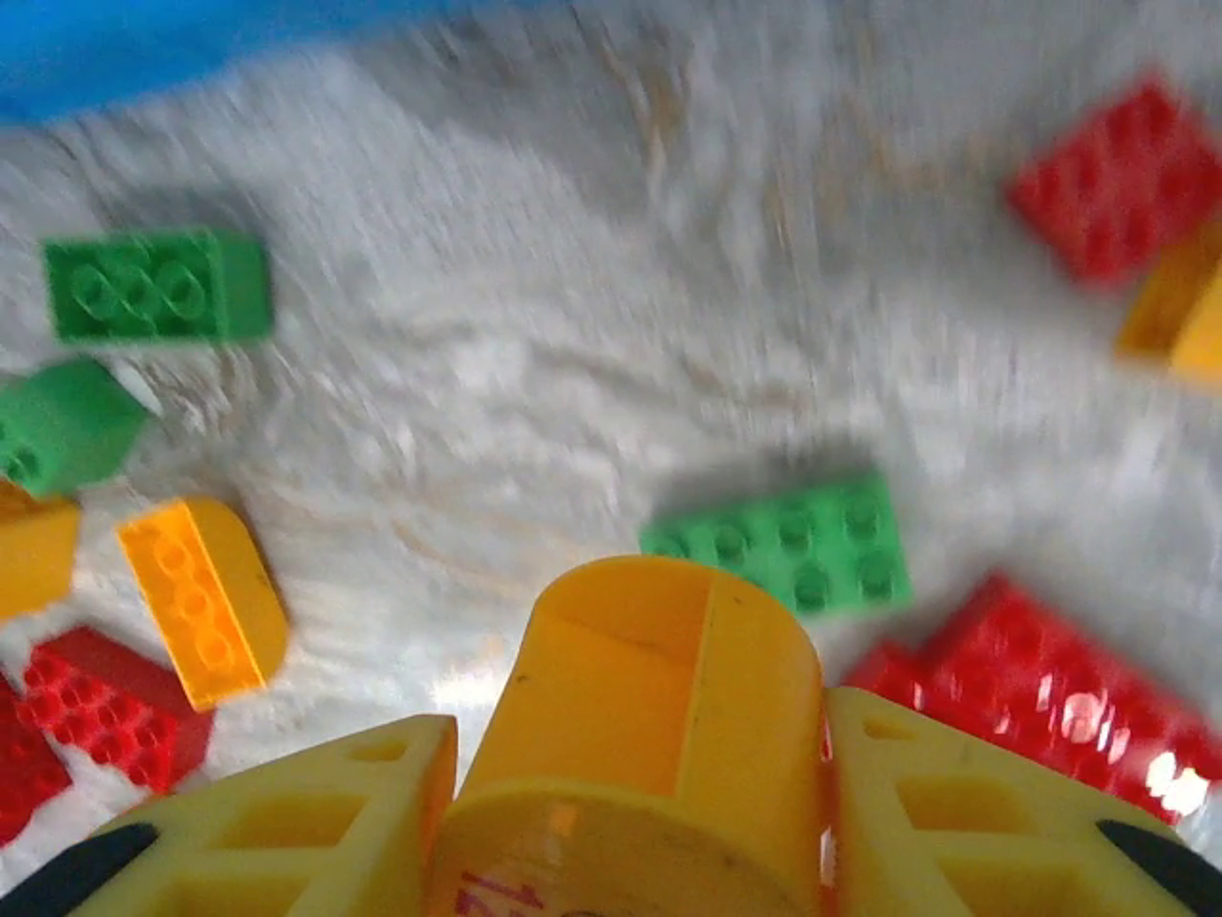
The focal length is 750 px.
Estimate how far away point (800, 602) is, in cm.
18.8
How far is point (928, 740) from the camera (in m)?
0.077
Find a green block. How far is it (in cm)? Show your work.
Position in the image: (167, 287)
Opposite edges: (50, 296), (266, 282)
Span in the image = √((266 − 50)² + (296 − 282)²) = 216 px
True span ≈ 6.8 cm
Depth = focal length × true span ÷ span in the image = 750 × 6.8 ÷ 216 = 23.6 cm
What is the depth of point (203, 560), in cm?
23.1
